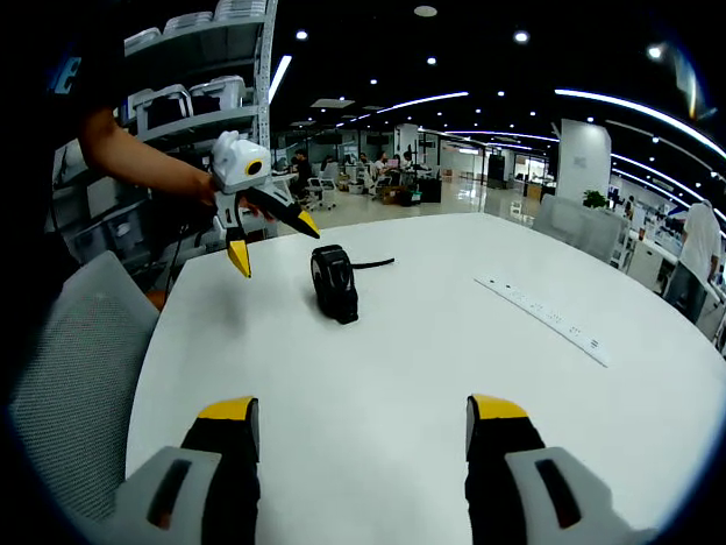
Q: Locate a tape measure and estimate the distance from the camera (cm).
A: 334,282, 32.1 cm
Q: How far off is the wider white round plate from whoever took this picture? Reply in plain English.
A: I can't answer that: there isn't a wider white round plate in the photo.
